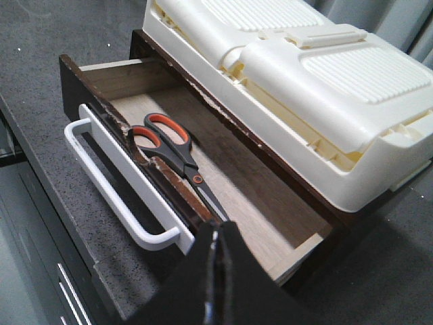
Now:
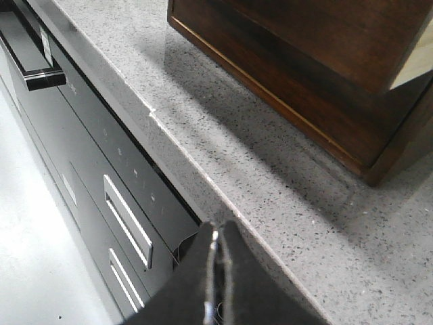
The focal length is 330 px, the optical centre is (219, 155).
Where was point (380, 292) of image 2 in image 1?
out of view
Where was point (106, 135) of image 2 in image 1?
[61, 240]
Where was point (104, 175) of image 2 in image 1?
[58, 263]
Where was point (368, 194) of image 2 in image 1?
out of view
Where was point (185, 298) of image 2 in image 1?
on the gripper
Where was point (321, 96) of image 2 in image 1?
hidden
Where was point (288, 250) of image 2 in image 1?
out of view
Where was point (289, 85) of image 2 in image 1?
hidden
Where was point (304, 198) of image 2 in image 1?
out of view
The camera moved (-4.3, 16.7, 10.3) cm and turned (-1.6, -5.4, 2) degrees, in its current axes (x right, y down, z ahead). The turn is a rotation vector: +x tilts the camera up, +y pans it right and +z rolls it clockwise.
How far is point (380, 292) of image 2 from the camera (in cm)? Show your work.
Match in image 1: out of view, so can't triangulate
Depth ≈ 21.9 cm
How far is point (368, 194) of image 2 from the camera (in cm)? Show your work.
Match in image 1: out of view, so can't triangulate
Depth ≈ 28.5 cm
